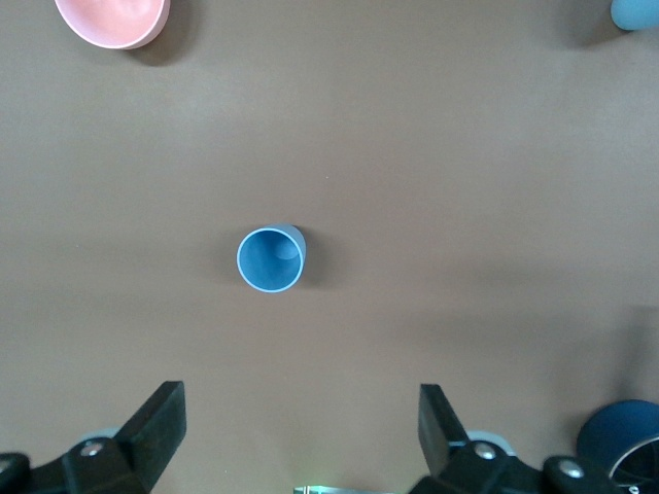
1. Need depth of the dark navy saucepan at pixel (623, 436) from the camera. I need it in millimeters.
Looks like 537 mm.
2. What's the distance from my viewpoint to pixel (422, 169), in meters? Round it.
0.54 m from the camera.
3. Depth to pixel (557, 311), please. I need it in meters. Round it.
0.57 m, roughly.
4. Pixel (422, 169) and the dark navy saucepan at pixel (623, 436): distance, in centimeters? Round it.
Roughly 45 cm.
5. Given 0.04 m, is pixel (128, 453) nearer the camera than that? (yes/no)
No
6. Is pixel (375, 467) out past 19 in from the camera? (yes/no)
Yes
